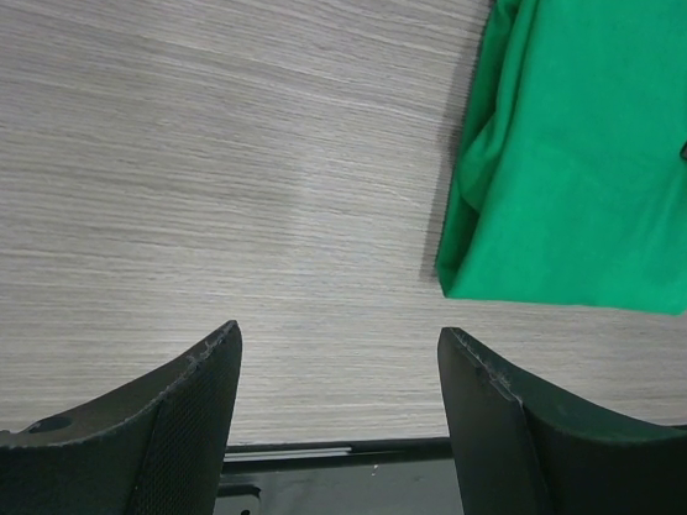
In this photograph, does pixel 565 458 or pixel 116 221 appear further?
pixel 116 221

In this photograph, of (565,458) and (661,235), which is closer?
(565,458)

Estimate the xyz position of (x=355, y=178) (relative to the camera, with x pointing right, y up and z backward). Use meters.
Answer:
(0.007, 0.046, -0.287)

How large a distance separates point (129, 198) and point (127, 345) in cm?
8.3

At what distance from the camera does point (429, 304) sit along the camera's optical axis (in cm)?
32.8

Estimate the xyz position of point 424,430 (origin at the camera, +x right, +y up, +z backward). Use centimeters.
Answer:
(6.1, -13.0, -35.8)

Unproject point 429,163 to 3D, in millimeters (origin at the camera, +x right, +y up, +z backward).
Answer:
(53, 57, -299)

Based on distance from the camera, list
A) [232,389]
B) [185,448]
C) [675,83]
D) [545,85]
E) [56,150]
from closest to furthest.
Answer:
[185,448] < [232,389] < [56,150] < [545,85] < [675,83]

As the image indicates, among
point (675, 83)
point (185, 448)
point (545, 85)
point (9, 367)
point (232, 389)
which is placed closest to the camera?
point (185, 448)

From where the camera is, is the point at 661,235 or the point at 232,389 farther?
the point at 661,235

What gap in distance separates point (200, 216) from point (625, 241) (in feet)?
0.934

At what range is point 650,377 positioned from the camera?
424 mm

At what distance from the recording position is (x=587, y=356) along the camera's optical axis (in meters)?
0.391

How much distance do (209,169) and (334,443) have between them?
8.02 inches

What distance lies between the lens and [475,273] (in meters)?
0.301

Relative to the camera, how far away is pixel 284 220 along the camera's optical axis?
0.281m

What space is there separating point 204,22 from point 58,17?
2.49 inches

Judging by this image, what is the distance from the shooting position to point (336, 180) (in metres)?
0.284

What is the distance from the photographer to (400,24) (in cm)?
27.0

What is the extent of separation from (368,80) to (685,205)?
25.1cm

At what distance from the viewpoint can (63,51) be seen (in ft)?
0.742

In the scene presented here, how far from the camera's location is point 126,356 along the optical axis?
0.274 meters
